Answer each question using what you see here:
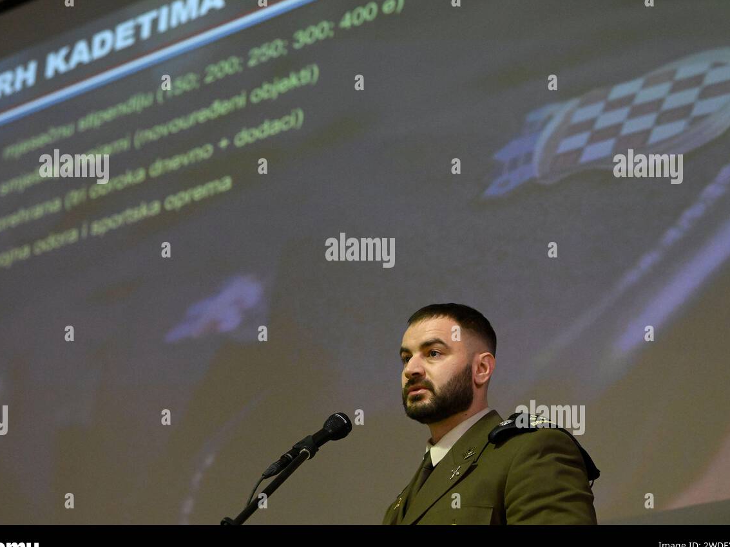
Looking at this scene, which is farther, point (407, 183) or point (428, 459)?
point (407, 183)

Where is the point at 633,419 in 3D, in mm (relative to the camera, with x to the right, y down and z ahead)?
(853, 465, 2866)

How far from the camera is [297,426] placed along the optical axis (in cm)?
320

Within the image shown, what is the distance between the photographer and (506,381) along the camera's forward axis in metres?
3.00

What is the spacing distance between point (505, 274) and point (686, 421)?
2.48 feet

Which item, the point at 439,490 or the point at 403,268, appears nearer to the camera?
the point at 439,490

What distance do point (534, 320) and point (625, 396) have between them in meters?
0.39

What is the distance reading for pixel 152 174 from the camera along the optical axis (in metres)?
3.69

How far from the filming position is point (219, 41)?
12.4 ft

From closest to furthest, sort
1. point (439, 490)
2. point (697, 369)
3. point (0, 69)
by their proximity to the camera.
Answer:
point (439, 490)
point (697, 369)
point (0, 69)

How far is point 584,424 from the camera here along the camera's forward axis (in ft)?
9.52

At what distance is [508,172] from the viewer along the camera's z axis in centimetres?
323

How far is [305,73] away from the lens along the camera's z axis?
3589 mm

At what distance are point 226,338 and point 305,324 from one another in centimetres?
31

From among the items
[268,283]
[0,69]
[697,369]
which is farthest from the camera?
[0,69]

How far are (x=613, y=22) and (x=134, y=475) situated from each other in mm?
2398

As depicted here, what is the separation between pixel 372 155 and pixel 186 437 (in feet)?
4.13

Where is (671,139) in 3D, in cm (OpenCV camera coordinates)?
(103, -45, 305)

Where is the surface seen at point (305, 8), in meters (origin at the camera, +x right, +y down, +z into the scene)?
(-0.24, -1.08, 3.67)

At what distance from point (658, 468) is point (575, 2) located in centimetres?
169

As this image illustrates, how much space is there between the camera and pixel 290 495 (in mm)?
3145

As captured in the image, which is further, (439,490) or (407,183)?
(407,183)

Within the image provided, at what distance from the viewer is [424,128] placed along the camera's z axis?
340 cm
